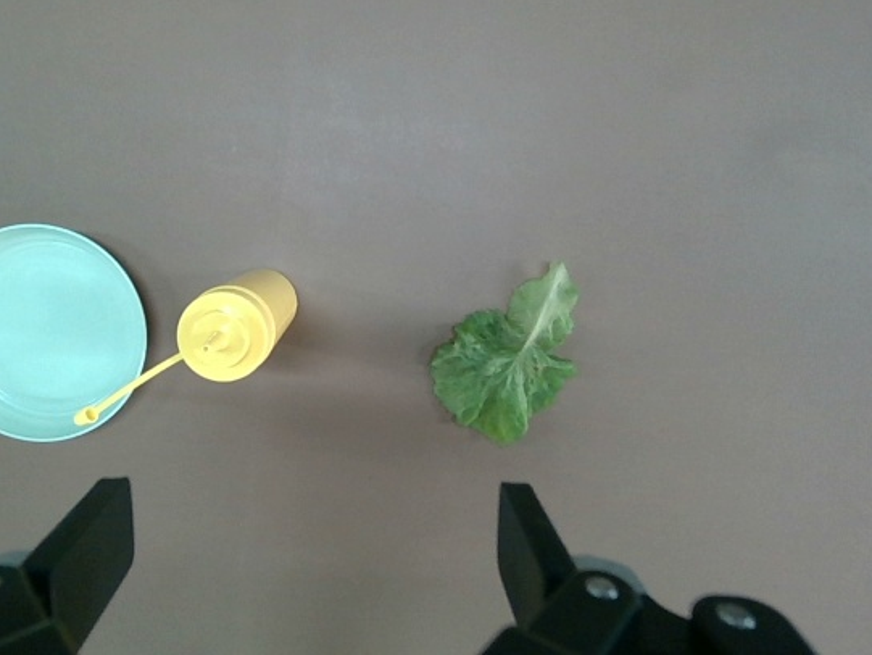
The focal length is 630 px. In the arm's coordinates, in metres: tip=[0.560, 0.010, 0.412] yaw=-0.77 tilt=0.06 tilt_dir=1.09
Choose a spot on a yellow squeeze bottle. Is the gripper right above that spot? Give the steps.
Yellow squeeze bottle: pixel (237, 328)
Going straight down, the gripper lands at: (355, 308)
Gap right in the image ≈ -0.073 m
Gap up in the image ≈ 0.009 m (as if seen from straight overhead; perspective puts the point's pixel below the landing spot)
Image right, in the arm's axes = (cos(yaw), sin(yaw)) = (cos(-0.77), sin(-0.77)) = (0.718, -0.696)
Image up, in the arm's axes = (-sin(yaw), cos(yaw)) = (0.696, 0.718)
Move = gap right × image right + gap up × image up = -0.073 × (0.718, -0.696) + 0.009 × (0.696, 0.718) = (-0.046, 0.057) m
Goal = tip + move = (0.560, 0.010) + (-0.046, 0.057) = (0.514, 0.067) m
Length of the move = √((-0.046)² + 0.057²) = 0.073 m
Lined up (within 0.02 m)? 0.073 ≥ 0.02, so no
